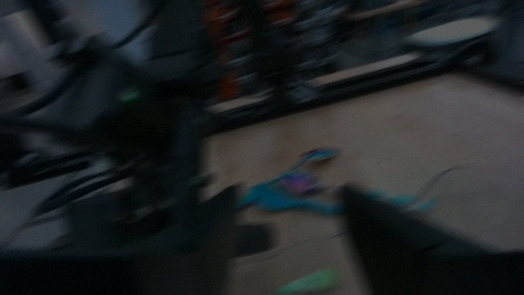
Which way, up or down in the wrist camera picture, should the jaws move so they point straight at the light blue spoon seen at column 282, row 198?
down
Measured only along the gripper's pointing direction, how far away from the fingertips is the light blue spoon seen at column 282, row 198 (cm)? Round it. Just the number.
21
